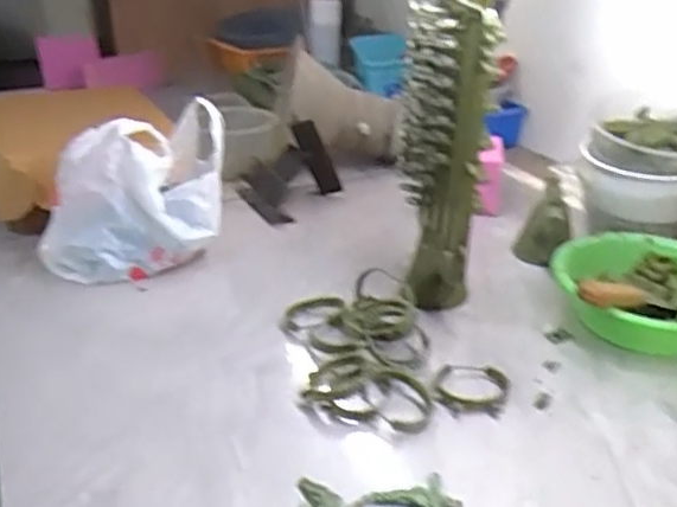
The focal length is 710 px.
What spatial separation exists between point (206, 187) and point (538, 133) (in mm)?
662

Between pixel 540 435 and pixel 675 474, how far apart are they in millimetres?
109

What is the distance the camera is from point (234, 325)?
2.558 ft

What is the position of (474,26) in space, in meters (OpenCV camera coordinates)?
(0.120, -0.201, 0.624)

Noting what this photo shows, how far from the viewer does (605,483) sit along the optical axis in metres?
0.56

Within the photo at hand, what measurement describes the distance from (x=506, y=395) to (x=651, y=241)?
30.4 cm

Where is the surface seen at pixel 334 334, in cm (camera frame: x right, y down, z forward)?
(-0.4, 8.5, 74.5)

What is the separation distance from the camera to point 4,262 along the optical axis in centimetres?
93.5

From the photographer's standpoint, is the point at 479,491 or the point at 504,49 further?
the point at 504,49

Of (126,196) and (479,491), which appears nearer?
(479,491)

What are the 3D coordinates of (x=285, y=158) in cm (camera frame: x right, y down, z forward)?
(-7.9, -14.1, 105.2)

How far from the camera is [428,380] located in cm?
67.9

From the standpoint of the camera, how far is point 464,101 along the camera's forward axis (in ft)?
2.19

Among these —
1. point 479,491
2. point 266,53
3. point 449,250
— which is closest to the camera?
point 479,491

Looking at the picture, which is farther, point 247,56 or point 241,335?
point 247,56

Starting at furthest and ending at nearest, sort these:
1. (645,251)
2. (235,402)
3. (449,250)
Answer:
(645,251), (449,250), (235,402)

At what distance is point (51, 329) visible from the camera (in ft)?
2.65

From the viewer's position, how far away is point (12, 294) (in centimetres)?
85.1

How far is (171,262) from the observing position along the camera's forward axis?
0.88 metres

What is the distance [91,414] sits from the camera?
0.66 m

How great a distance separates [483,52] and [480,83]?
4.2cm

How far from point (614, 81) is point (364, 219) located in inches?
18.91

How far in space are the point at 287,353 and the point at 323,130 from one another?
0.49 meters
